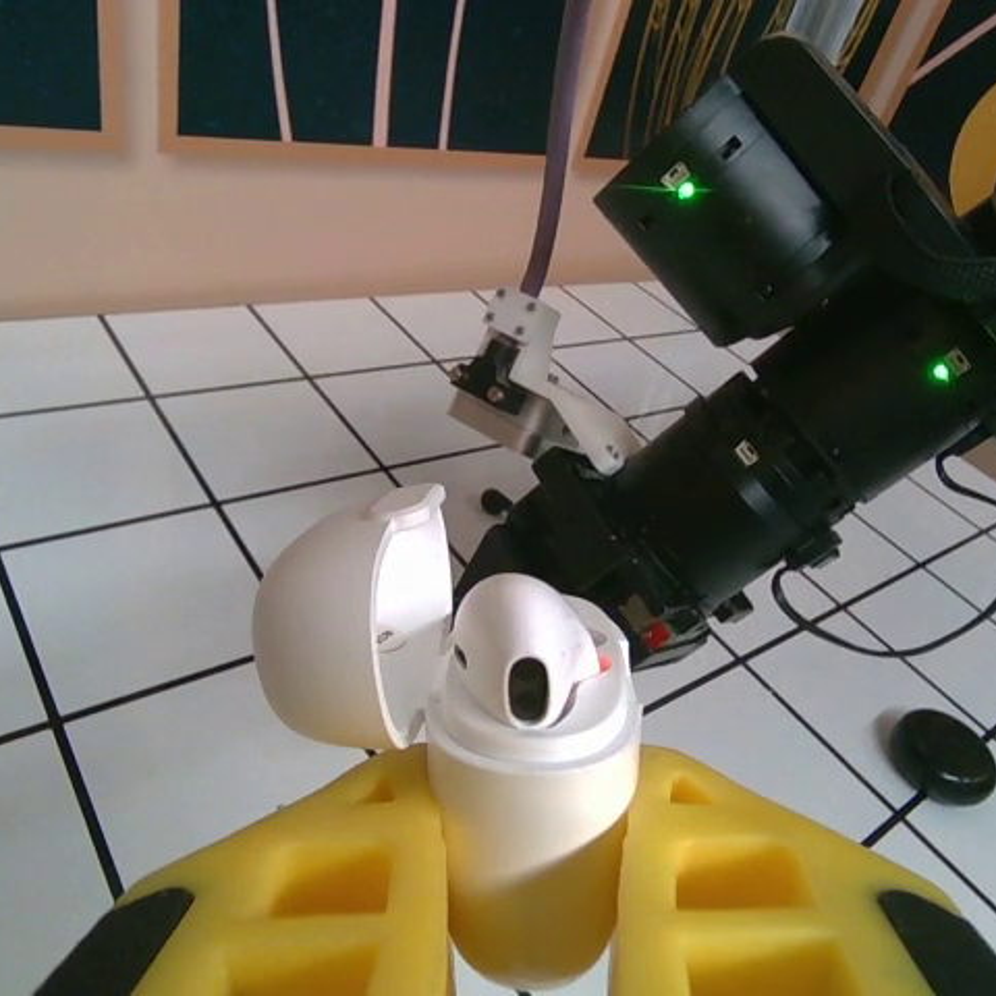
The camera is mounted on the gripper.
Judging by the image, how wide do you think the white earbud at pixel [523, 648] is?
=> 0.5 inches
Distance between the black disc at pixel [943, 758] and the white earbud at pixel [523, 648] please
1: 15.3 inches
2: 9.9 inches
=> 1
